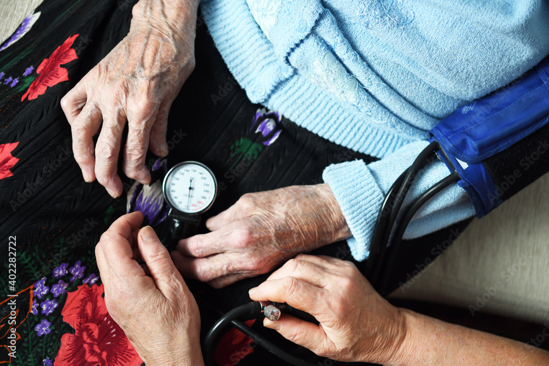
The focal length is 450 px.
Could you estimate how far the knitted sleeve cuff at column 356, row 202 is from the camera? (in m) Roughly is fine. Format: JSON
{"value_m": 0.41}
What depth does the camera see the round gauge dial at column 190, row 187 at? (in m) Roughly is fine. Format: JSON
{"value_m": 0.42}
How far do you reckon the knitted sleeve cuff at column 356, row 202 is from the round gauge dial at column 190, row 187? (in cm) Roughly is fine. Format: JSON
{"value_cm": 15}
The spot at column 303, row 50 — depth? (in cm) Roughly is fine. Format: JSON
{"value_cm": 39}
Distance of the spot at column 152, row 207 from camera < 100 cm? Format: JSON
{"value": true}
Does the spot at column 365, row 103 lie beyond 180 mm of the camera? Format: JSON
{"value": true}
